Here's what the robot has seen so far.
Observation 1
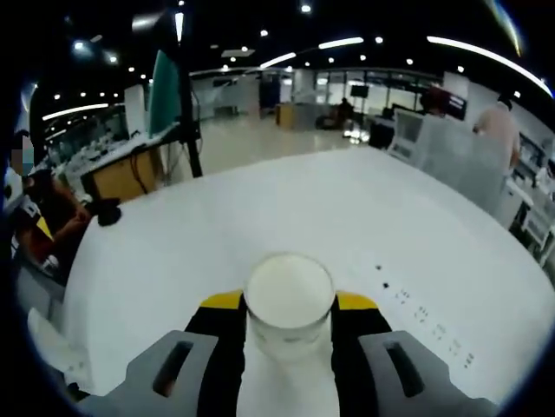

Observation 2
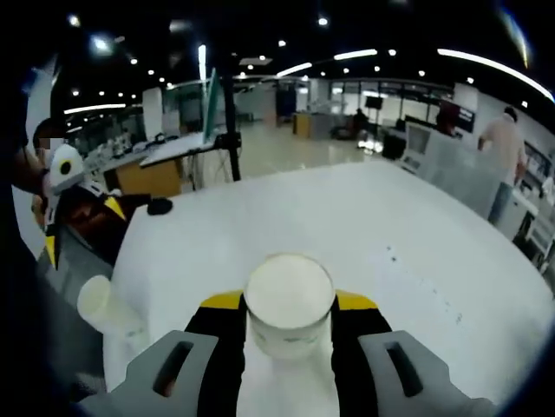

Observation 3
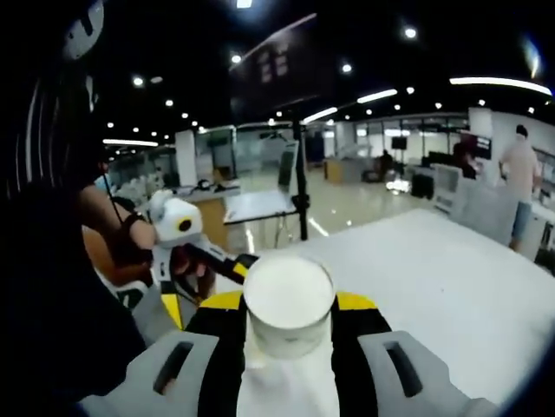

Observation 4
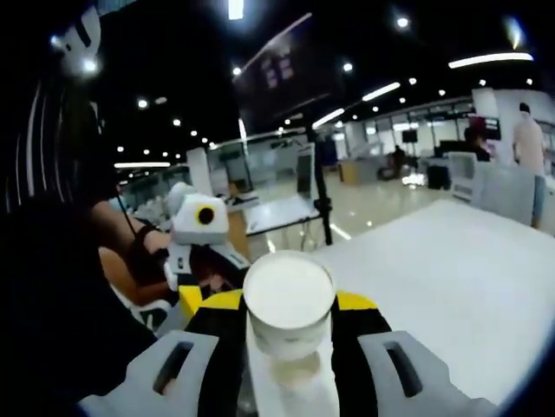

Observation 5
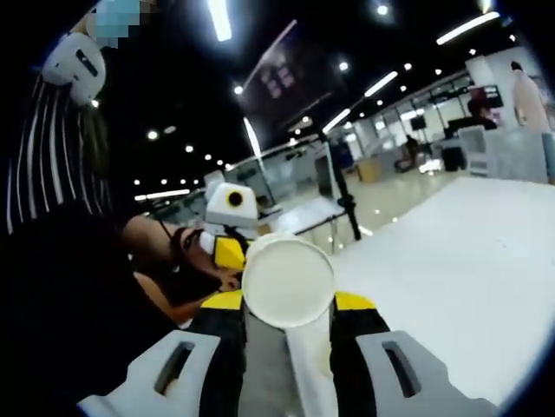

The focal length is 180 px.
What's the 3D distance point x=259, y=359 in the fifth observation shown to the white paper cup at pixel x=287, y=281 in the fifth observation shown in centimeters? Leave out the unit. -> 31.3
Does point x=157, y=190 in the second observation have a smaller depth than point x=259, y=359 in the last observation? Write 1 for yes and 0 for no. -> 0
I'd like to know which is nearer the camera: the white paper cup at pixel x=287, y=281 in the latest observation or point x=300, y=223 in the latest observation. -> white paper cup at pixel x=287, y=281 in the latest observation
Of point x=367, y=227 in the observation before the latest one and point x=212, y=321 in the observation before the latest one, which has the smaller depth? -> point x=212, y=321 in the observation before the latest one
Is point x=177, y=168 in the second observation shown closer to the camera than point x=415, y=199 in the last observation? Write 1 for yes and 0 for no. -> 1
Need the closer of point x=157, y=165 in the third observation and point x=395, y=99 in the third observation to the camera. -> point x=395, y=99 in the third observation
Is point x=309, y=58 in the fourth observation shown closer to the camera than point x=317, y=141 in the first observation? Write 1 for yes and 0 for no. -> 1
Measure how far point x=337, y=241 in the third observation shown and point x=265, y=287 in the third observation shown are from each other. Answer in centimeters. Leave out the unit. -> 67.5
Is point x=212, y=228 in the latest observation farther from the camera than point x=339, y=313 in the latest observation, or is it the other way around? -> point x=212, y=228 in the latest observation
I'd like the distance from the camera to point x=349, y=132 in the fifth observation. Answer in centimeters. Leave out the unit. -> 563.0
